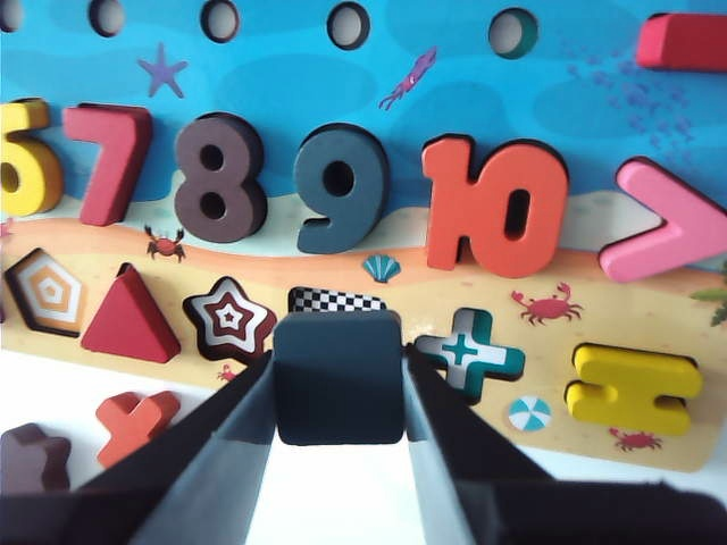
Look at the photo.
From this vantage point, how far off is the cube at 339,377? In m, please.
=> 0.113 metres
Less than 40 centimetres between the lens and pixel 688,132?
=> Yep
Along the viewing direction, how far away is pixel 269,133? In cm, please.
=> 17.0 centimetres
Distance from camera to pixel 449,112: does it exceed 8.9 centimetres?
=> Yep
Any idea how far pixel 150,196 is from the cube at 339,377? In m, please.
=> 0.117 metres
